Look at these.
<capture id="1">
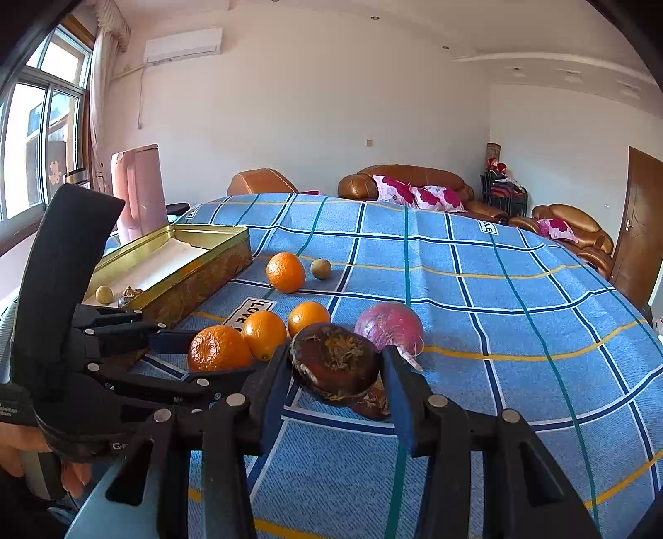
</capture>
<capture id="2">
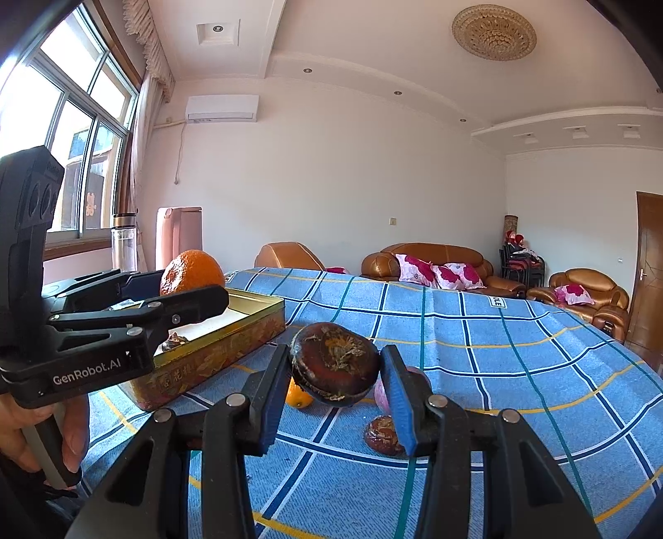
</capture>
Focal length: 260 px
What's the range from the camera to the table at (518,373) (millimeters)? 256
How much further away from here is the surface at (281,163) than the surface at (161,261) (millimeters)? 1997
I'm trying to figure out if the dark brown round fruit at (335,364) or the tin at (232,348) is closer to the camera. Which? dark brown round fruit
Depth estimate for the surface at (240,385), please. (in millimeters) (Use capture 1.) 143
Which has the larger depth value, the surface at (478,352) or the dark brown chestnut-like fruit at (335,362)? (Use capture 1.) surface at (478,352)
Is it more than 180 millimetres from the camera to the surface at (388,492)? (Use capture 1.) no
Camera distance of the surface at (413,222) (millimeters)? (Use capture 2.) 3103
